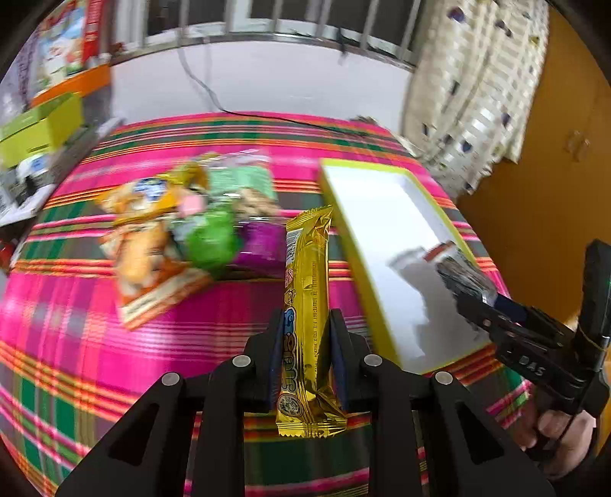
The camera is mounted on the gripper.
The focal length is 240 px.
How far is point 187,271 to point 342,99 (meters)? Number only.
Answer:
0.735
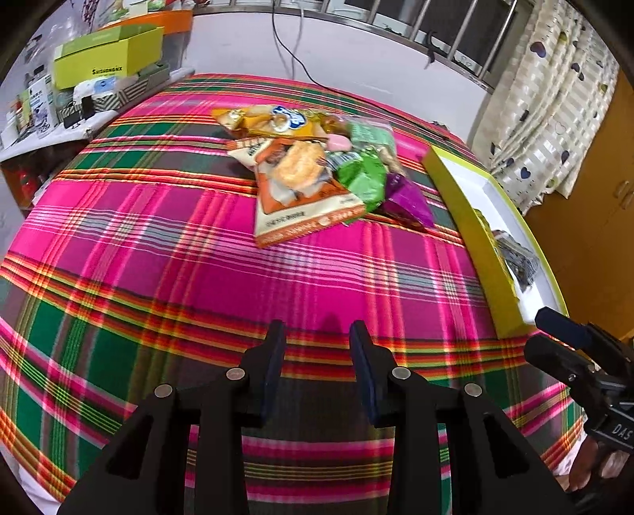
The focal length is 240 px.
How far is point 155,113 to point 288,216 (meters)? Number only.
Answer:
0.324
